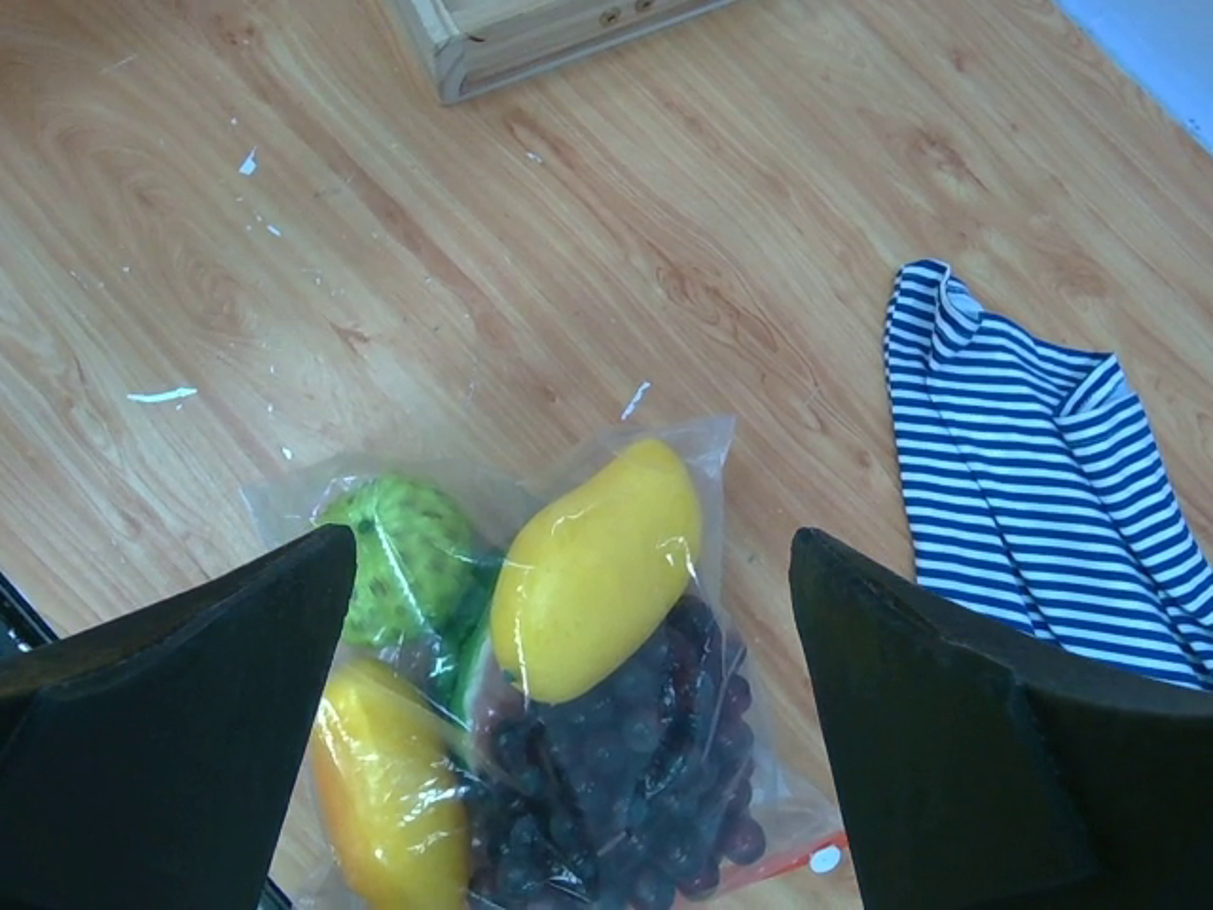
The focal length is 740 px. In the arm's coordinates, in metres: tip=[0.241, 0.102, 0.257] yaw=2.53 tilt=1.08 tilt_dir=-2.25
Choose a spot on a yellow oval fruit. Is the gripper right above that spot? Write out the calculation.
Yellow oval fruit: at (599, 564)
Spot straight below the gripper: (532, 573)
Error right in the image ≈ 0.026 m
Error up in the image ≈ 0.005 m
Image right, in the arm's axes = (cos(yaw), sin(yaw)) = (cos(2.53), sin(2.53)) = (-0.819, 0.574)
Image up, in the arm's axes = (-sin(yaw), cos(yaw)) = (-0.574, -0.819)
Move = error right * image right + error up * image up = 0.026 * (-0.819, 0.574) + 0.005 * (-0.574, -0.819) = (-0.024, 0.011) m
New position = tip + move = (0.241, 0.102) + (-0.024, 0.011) = (0.217, 0.113) m
Length of the move = sqrt((-0.024)^2 + 0.011^2) = 0.026 m
Lined up (within 0.02 m)? 0.026 >= 0.02, so no
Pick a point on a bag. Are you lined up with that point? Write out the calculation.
Bag: at (561, 747)
Spot straight below the gripper: (532, 573)
Error right in the image ≈ 0.014 m
Error up in the image ≈ -0.066 m
Image right, in the arm's axes = (cos(yaw), sin(yaw)) = (cos(2.53), sin(2.53)) = (-0.819, 0.574)
Image up, in the arm's axes = (-sin(yaw), cos(yaw)) = (-0.574, -0.819)
Move = error right * image right + error up * image up = 0.014 * (-0.819, 0.574) + (-0.066) * (-0.574, -0.819) = (0.026, 0.062) m
New position = tip + move = (0.241, 0.102) + (0.026, 0.062) = (0.267, 0.164) m
Length of the move = sqrt(0.026^2 + 0.062^2) = 0.067 m
Lined up (within 0.02 m)? 0.067 >= 0.02, so no
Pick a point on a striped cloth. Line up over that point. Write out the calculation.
Striped cloth: at (1047, 522)
Spot straight below the gripper: (532, 573)
Error right in the image ≈ 0.286 m
Error up in the image ≈ 0.034 m
Image right, in the arm's axes = (cos(yaw), sin(yaw)) = (cos(2.53), sin(2.53)) = (-0.819, 0.574)
Image up, in the arm's axes = (-sin(yaw), cos(yaw)) = (-0.574, -0.819)
Move = error right * image right + error up * image up = 0.286 * (-0.819, 0.574) + 0.034 * (-0.574, -0.819) = (-0.254, 0.136) m
New position = tip + move = (0.241, 0.102) + (-0.254, 0.136) = (-0.013, 0.238) m
Length of the move = sqrt((-0.254)^2 + 0.136^2) = 0.288 m
Already lined up (within 0.02 m)? 0.288 >= 0.02, so no
